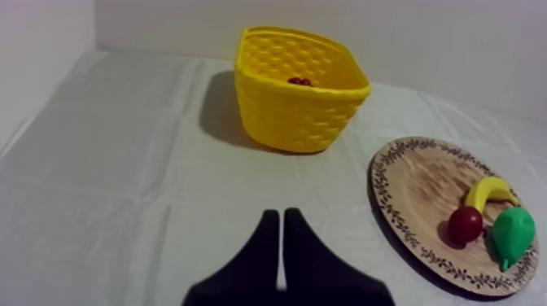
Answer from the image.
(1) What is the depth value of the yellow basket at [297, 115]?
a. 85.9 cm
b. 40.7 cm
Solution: b
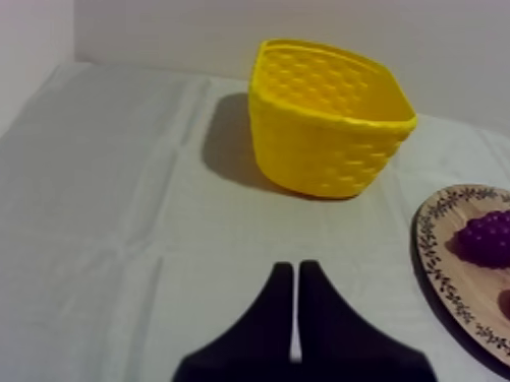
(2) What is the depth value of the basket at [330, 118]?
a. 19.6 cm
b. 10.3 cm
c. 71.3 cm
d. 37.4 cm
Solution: d
